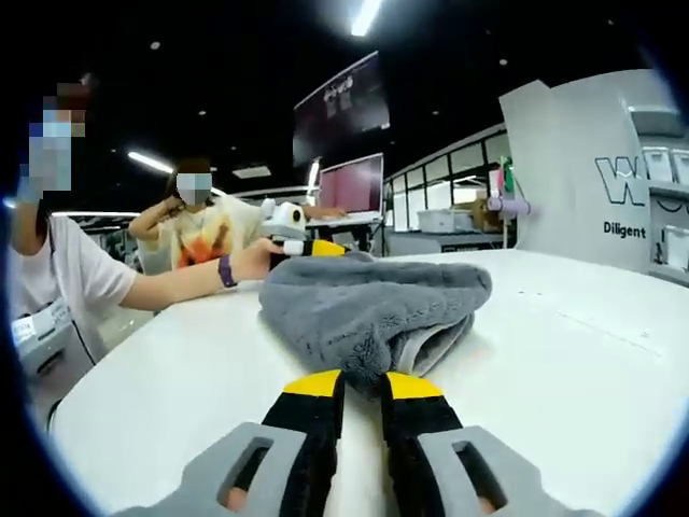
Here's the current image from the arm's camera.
What's the camera's distance to the monitor at (x=350, y=183) in meters?
=> 0.88
What distance is there between the spot at pixel (x=319, y=159) and the monitor at (x=350, y=183) in meters?
=> 0.19
What depth would a depth sensor at the camera report for the spot at pixel (x=319, y=159) in meters?
=> 0.90
Between the spot at pixel (x=480, y=214) and the spot at pixel (x=479, y=309), what's the distance in meters?
=> 2.69
Say which is nearer to the lens: the spot at pixel (x=530, y=236) or the spot at pixel (x=438, y=164).
=> spot at pixel (x=530, y=236)
Compare the spot at pixel (x=234, y=361) with the spot at pixel (x=480, y=214): which one is closer to the camera?
=> spot at pixel (x=234, y=361)
